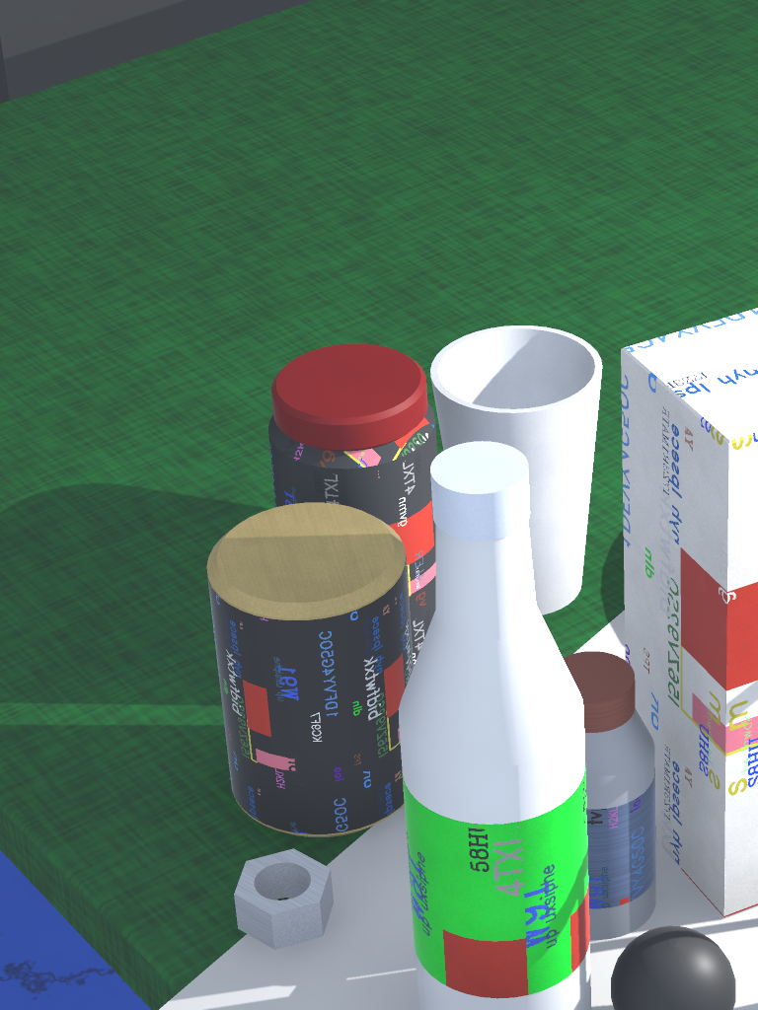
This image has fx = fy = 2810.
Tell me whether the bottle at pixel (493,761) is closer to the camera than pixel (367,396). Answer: Yes.
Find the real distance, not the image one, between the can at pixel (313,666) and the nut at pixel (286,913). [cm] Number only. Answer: 9.0
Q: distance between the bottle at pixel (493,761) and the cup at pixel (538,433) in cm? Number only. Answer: 26.8
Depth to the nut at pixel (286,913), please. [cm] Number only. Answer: 101.2
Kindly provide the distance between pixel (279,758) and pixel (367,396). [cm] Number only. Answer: 14.4
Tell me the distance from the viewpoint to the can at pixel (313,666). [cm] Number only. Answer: 102.1
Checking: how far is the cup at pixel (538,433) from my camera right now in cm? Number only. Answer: 112.4
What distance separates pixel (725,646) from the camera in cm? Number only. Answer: 95.2
